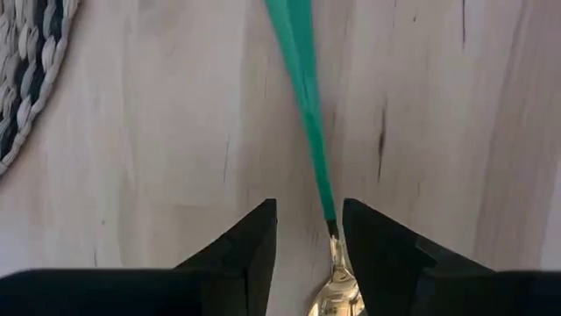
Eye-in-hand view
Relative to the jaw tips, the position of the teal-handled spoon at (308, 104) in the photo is higher.
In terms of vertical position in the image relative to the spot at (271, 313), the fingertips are further up.
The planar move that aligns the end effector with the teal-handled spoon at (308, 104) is 0.0 in right and 1.4 in up.
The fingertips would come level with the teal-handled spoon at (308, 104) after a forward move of 0.9 in.
